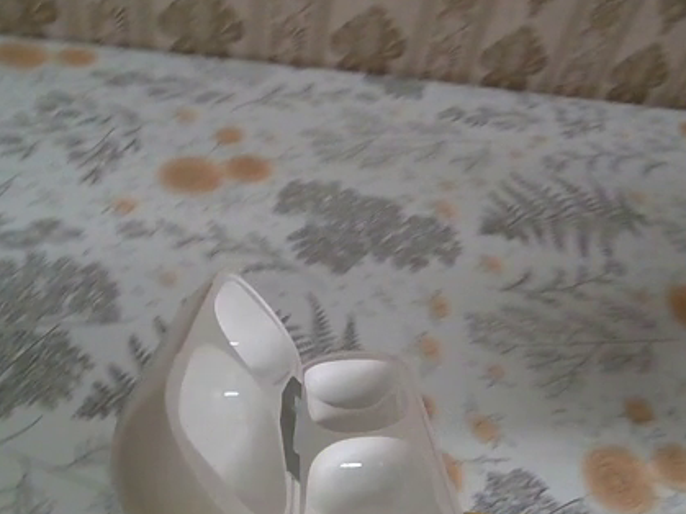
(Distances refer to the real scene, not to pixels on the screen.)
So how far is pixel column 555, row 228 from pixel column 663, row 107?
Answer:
300 millimeters
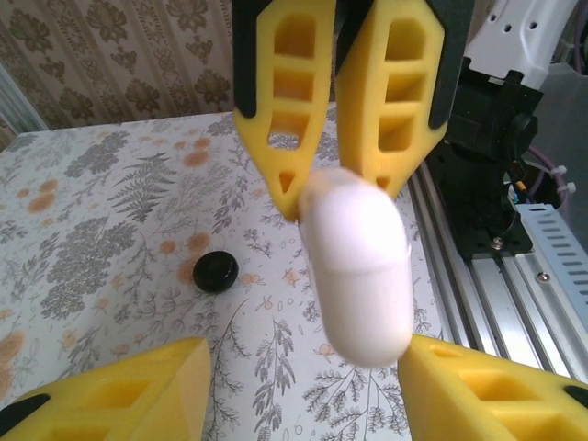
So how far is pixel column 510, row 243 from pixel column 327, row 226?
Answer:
361 millimeters
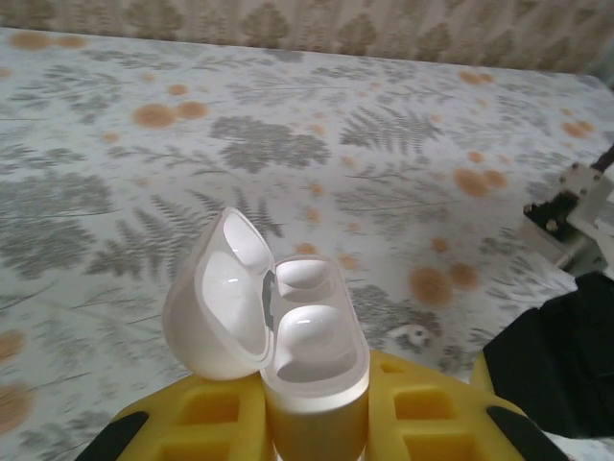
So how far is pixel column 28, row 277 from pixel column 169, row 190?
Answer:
126 millimeters
